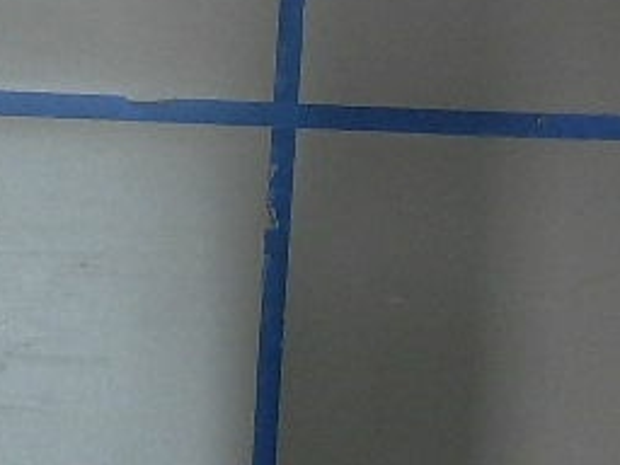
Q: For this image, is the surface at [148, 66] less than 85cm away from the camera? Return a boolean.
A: true
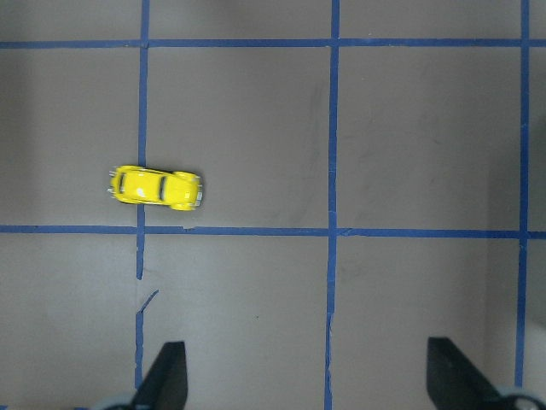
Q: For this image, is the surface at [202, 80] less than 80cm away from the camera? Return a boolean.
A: true
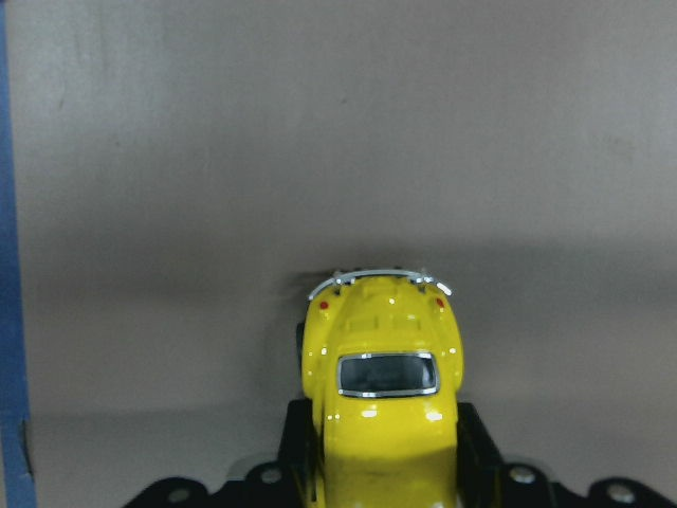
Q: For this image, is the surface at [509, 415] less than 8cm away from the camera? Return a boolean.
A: false
